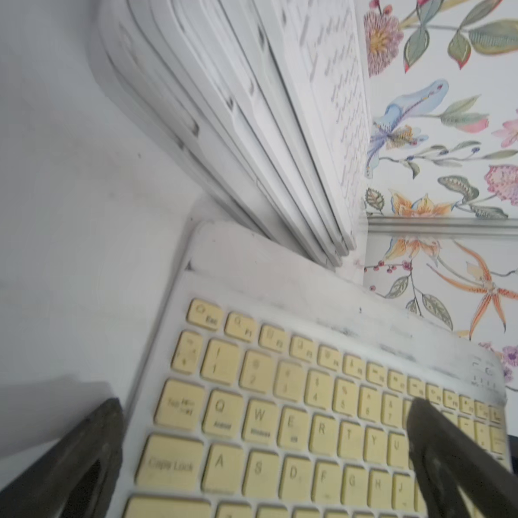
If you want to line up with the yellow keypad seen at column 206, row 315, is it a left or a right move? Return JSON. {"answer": "left"}
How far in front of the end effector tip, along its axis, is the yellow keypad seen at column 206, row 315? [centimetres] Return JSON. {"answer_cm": 3.2}
